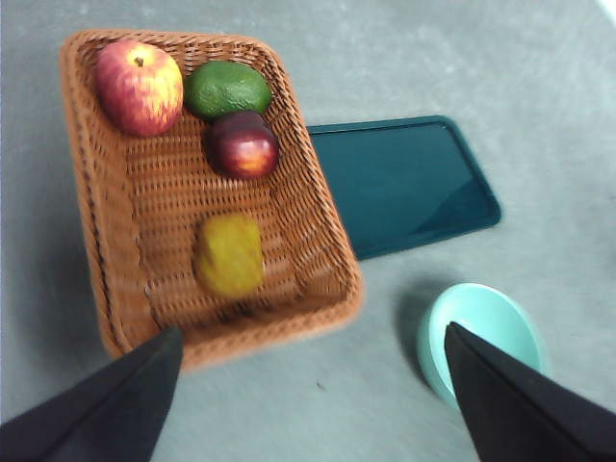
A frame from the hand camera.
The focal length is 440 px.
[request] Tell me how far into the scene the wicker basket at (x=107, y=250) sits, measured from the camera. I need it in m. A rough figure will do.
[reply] 0.30 metres.
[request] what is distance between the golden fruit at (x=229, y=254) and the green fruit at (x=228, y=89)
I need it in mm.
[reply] 162 millimetres.
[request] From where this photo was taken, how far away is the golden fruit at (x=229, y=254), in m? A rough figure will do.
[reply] 0.34 metres.
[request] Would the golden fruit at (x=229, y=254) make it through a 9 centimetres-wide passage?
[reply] Yep.
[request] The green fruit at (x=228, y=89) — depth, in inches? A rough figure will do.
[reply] 16 inches.
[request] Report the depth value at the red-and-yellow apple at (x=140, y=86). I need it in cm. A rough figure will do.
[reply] 35 centimetres.
